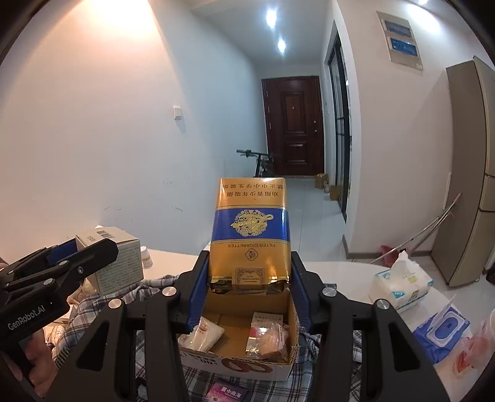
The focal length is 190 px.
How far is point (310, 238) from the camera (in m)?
1.883
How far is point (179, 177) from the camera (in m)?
1.270
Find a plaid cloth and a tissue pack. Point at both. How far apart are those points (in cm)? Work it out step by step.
Plaid cloth: pixel (305, 363), depth ~ 21.7 cm
Tissue pack: pixel (250, 249), depth ~ 10.6 cm
Offset in the image plane ~ 24.6 cm
Depth offset = 21.7 - 10.6 = 11.1 cm
Straight-line distance = sqrt(offset in the image plane**2 + depth offset**2) = sqrt(24.6**2 + 11.1**2) = 27.0 cm
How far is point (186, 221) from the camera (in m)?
1.372
